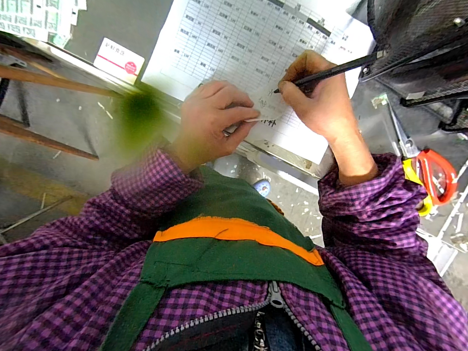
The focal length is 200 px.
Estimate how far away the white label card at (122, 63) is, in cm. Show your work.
Opposite edges: (98, 50), (139, 72)
True span: about 6.7 cm
Span in the image = sqrt((139 - 98)^2 + (72 - 50)^2) = 47 px
Distance = focal length * true span / span in the image = 200 * 6.7 / 47 = 28.5 cm
